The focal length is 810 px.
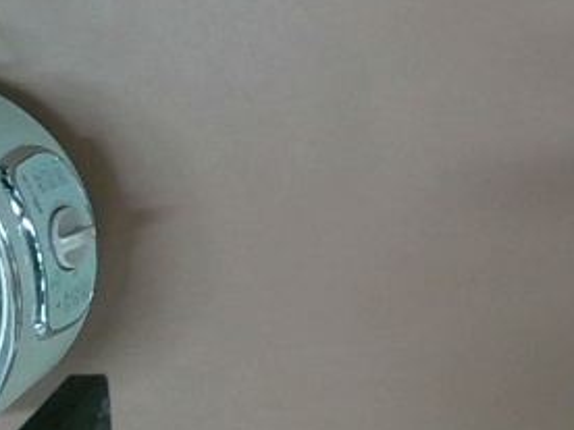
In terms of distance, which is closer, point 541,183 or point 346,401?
point 541,183

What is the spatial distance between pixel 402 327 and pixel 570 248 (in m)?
0.139

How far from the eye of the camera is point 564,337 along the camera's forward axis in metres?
0.596

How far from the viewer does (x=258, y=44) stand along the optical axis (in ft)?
1.903

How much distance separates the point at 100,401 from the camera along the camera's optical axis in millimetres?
161

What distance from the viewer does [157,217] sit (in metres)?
0.622

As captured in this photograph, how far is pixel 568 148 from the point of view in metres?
0.563

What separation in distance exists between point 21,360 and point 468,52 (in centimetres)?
35.5

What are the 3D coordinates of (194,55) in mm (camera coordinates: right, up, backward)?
(-66, 117, -589)

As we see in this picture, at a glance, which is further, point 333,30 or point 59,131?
point 59,131

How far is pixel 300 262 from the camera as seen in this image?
613 millimetres

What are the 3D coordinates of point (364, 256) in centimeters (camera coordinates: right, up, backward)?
(5.9, -3.0, -60.5)

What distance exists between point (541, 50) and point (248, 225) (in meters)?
0.250

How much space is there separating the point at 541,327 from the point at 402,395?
0.118 metres

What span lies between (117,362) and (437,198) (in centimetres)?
27.5

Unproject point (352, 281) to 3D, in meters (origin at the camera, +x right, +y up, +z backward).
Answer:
(0.050, -0.049, -0.611)

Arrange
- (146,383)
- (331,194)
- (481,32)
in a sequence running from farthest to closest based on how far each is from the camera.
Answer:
(146,383) → (331,194) → (481,32)

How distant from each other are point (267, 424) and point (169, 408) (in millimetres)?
76

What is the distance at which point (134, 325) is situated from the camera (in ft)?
2.113

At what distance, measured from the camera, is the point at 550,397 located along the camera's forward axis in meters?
0.609

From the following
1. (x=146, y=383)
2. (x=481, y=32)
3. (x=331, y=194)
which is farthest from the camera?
(x=146, y=383)

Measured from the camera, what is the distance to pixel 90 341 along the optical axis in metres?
0.653

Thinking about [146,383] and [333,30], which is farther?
[146,383]
